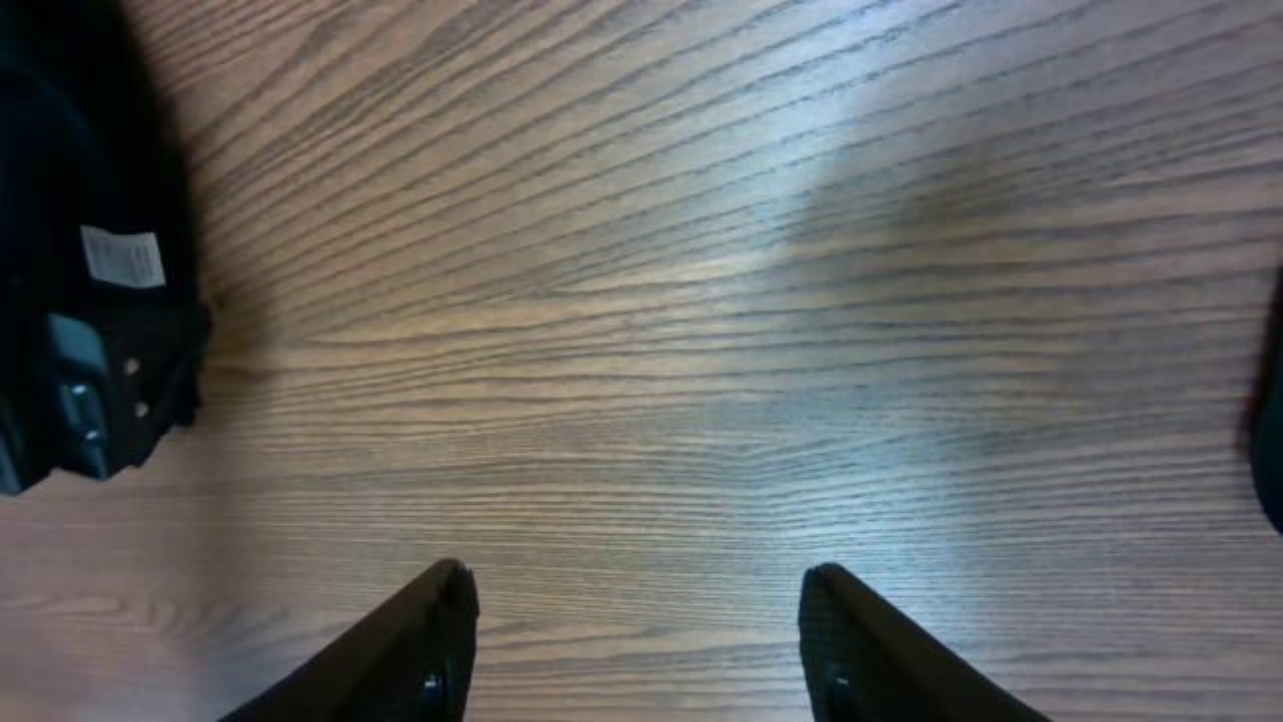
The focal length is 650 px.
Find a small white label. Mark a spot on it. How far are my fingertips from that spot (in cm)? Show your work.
Where the fingertips would meet: at (634, 597), depth ≈ 9.5 cm
Small white label: at (123, 257), depth ≈ 29.2 cm
Ahead = object depth - fingertip depth = 29.2 - 9.5 = 19.7 cm
Right of the fingertips ≈ -23.2 cm
Down from the fingertips ≈ -8.1 cm
Total distance = √(ahead² + right² + down²) = √(19.7² + (-23.2)² + (-8.1)²) = 31.5 cm
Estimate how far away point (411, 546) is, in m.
0.34
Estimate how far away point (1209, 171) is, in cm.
17.1
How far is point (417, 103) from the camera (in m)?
0.25
